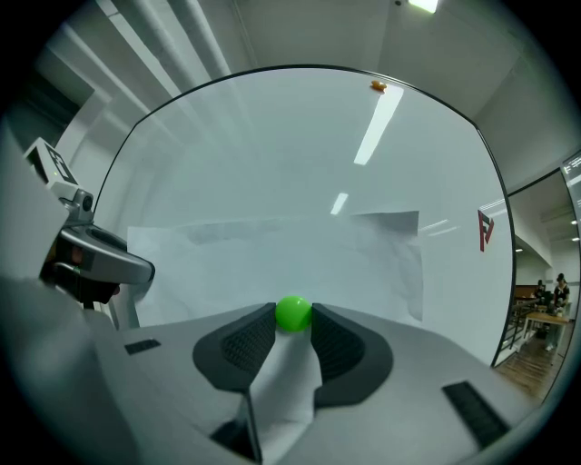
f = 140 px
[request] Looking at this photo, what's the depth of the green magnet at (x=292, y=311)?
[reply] 10.4 centimetres.
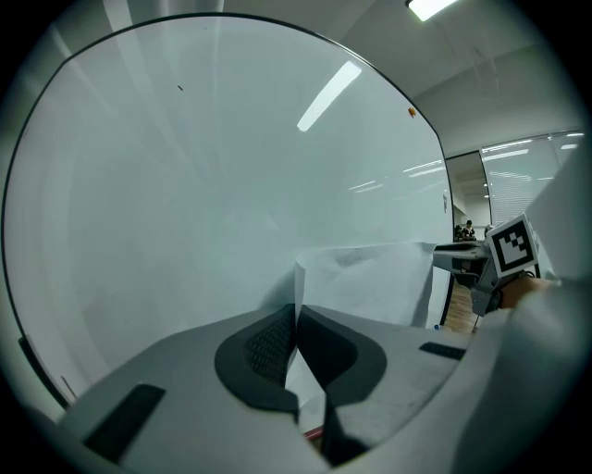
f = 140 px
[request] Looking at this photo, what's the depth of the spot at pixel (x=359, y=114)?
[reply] 14.5 centimetres.
